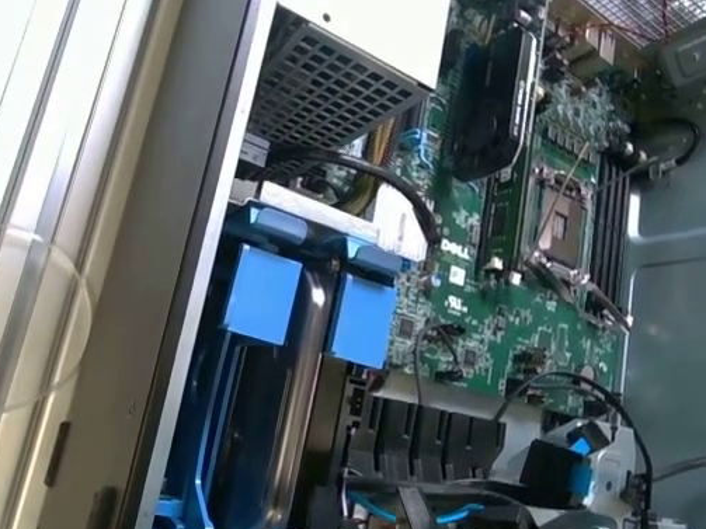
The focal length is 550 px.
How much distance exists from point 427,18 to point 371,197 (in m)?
0.087

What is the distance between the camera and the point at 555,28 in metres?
0.457

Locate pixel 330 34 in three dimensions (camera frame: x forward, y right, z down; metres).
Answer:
(0.177, -0.007, -0.072)

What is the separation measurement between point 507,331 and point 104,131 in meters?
0.296

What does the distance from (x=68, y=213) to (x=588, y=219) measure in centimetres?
39.3

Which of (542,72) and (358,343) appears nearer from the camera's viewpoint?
(358,343)

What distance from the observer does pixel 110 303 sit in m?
0.242

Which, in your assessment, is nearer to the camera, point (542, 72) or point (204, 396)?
point (204, 396)

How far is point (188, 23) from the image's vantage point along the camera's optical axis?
0.880ft

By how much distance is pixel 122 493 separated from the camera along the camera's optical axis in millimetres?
127

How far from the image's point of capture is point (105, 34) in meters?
0.306

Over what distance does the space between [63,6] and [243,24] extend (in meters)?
0.198

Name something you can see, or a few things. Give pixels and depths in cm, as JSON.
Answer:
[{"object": "disk", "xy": [364, 322], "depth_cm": 17.1}, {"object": "case wall", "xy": [181, 306], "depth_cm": 13.7}]

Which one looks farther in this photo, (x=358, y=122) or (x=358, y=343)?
(x=358, y=122)

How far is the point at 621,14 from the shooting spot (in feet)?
1.476

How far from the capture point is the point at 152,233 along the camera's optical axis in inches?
7.59

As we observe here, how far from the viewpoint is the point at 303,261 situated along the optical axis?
0.577 ft

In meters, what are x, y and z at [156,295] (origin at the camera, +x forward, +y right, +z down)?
(0.158, -0.057, 0.009)
